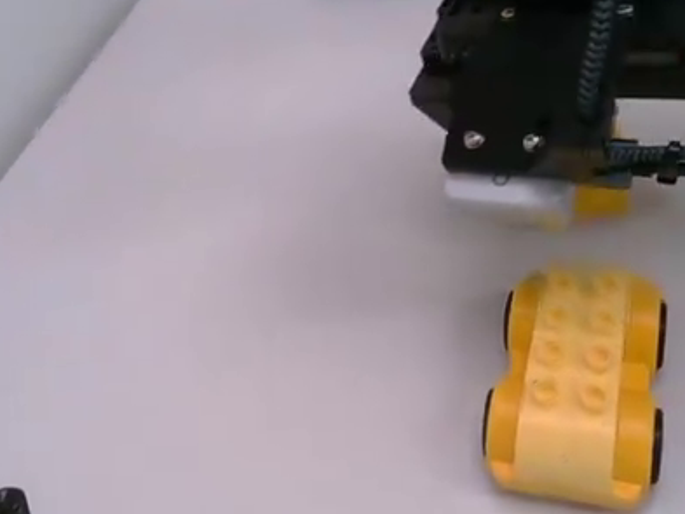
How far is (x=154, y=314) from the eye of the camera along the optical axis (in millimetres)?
362

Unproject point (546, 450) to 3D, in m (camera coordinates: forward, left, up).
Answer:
(0.222, -0.068, -0.064)

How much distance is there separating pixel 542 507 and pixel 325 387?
106mm

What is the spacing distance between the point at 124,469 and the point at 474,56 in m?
0.227

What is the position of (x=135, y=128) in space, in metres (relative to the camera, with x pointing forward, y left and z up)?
(0.495, 0.149, 0.092)

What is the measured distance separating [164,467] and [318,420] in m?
0.071

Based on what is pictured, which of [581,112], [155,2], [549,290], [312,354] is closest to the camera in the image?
[581,112]

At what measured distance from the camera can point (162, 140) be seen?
0.474 metres

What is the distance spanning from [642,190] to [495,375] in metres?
0.126

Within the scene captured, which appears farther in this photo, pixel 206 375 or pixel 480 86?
pixel 206 375

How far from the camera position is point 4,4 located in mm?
542

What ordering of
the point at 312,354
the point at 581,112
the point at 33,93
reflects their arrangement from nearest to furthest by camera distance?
the point at 581,112
the point at 312,354
the point at 33,93

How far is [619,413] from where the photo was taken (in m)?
0.225

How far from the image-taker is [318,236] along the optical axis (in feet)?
1.213

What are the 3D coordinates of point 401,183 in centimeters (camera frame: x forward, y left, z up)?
(38.0, -3.3, 4.0)

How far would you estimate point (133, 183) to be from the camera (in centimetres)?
44.9

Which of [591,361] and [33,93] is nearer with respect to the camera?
[591,361]

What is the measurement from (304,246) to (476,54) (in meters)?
0.156

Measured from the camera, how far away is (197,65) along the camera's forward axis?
0.534 metres

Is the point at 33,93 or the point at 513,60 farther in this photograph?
the point at 33,93

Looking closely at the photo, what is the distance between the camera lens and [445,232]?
347 millimetres

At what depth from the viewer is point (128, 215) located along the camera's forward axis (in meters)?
0.428

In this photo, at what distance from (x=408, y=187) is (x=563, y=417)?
0.600 ft
